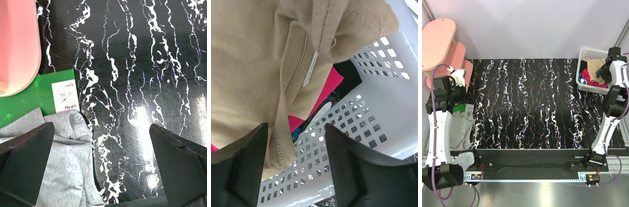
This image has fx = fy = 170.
1. Side of the tan t-shirt at x=222, y=64 with respect to the end effector: left or right? Reply in plain English.
The tan t-shirt at x=222, y=64 lies to the gripper's left.
2. In this picture, the white perforated basket at x=390, y=108 is left of the gripper or right? Reply in plain English.
To reach the white perforated basket at x=390, y=108, the hand has to go right.
3. Would the gripper still be short of the white perforated basket at x=390, y=108 after advancing 3.1 cm in the direction it points?
no
4. The tan t-shirt at x=222, y=64: still ahead of the fingertips after they advance 6 cm in the direction they face?
no
